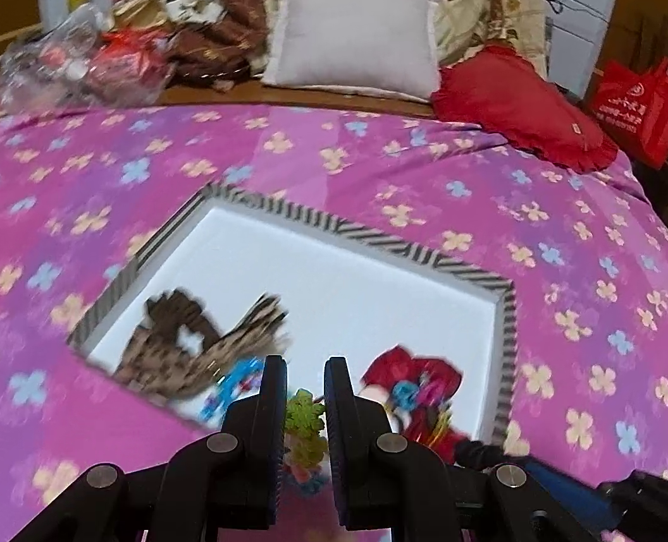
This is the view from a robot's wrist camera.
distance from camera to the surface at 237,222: 0.401 m
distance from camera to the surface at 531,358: 0.335 m
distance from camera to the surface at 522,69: 0.760 m
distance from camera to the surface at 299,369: 0.297 m
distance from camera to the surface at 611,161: 0.659 m
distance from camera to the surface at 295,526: 0.217 m
